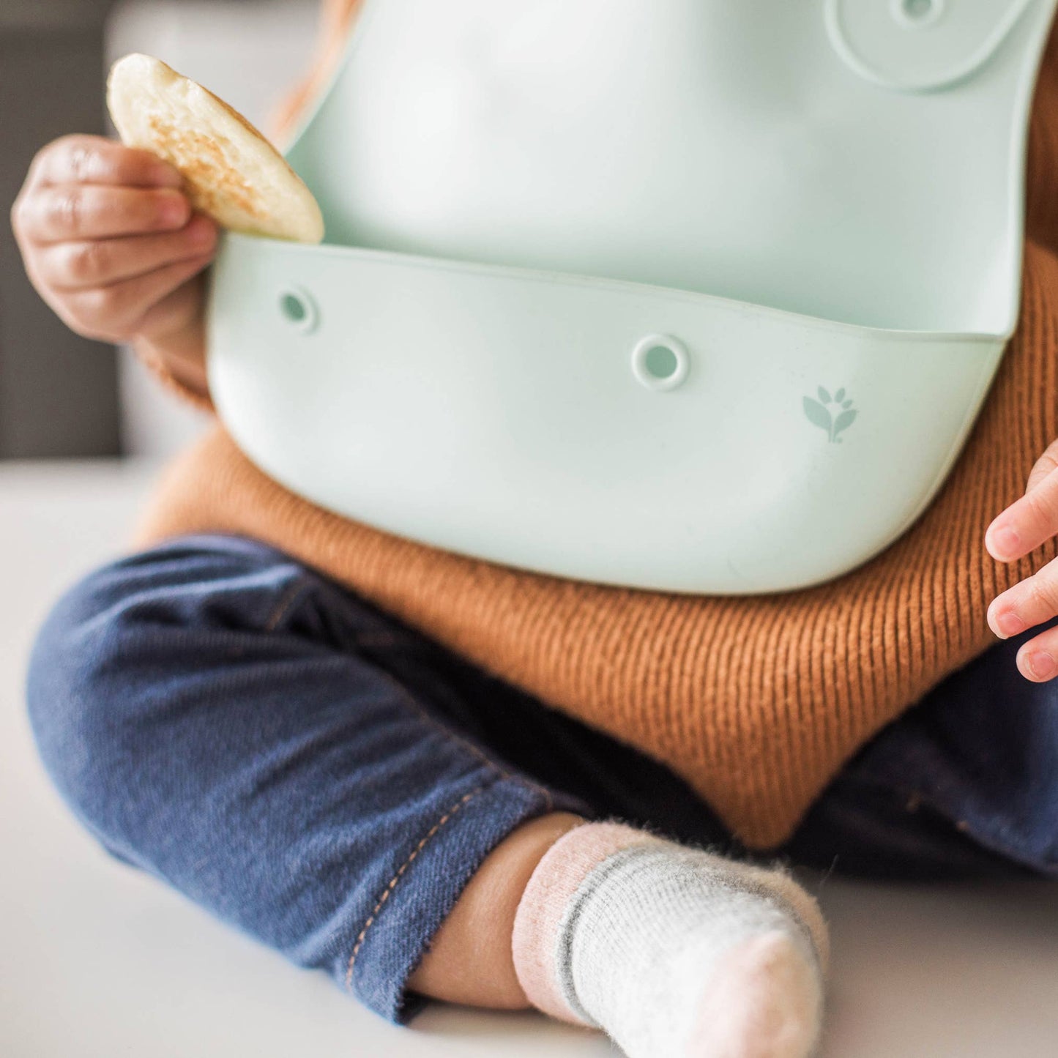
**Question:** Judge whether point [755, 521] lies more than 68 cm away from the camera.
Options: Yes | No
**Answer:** No

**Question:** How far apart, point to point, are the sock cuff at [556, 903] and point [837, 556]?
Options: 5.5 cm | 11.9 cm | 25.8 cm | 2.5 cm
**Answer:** 11.9 cm

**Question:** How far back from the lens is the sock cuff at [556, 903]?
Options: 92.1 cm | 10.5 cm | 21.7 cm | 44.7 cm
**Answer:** 44.7 cm

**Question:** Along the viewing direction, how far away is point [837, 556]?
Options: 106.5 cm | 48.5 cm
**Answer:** 48.5 cm

